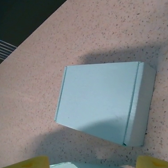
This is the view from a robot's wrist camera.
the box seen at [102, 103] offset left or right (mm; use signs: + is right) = +15
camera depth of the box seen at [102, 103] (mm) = 235
